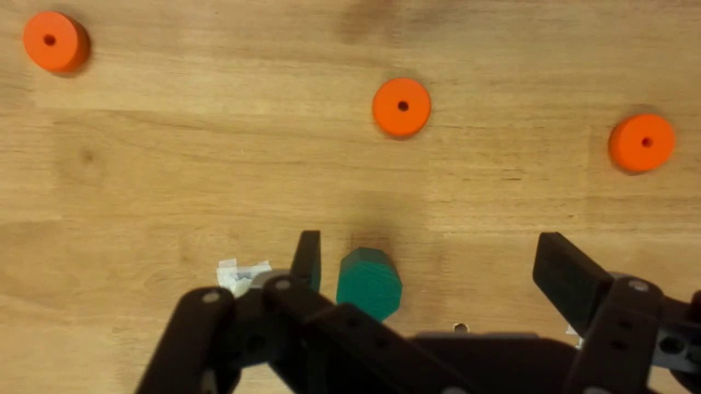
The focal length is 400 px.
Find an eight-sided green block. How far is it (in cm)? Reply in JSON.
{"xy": [368, 278], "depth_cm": 23.0}
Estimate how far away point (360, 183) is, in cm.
27.4
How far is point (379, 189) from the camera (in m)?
0.27
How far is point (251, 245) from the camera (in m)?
0.28
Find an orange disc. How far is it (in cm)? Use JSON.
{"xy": [402, 100], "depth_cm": 25.8}
